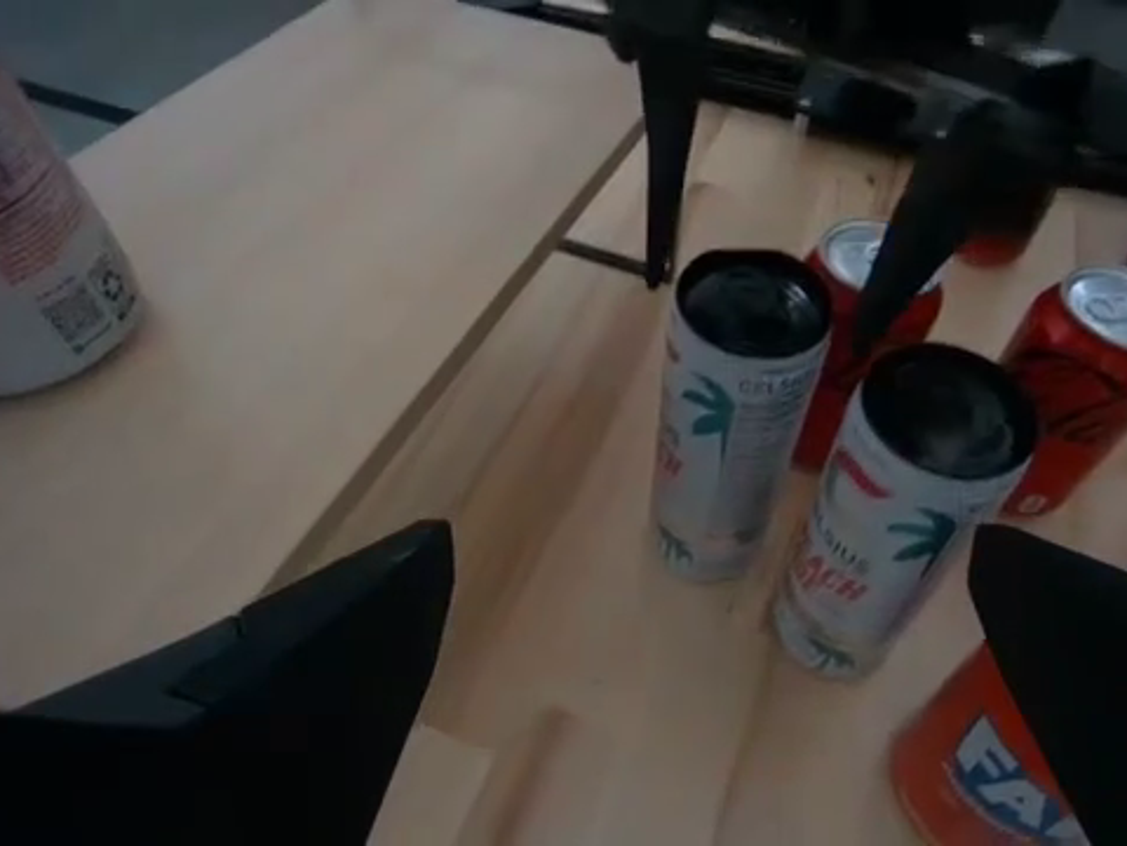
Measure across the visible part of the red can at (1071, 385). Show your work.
Real size ~ 6.2 cm
Edge pixels: (1014, 335), (1123, 431)
Size in pixels = sqrt((1123 - 1014)**2 + (431 - 335)**2) = 145 px
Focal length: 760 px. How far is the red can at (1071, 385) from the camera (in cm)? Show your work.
Depth = focal length * real size / size in pixels = 760 * 6.2 / 145 = 32.5 cm
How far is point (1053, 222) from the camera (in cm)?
56.6
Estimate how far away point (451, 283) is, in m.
0.270
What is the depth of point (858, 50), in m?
0.219
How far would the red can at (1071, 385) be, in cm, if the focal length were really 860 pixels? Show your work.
Depth = focal length * real size / size in pixels = 860 * 6.2 / 145 = 36.8 cm
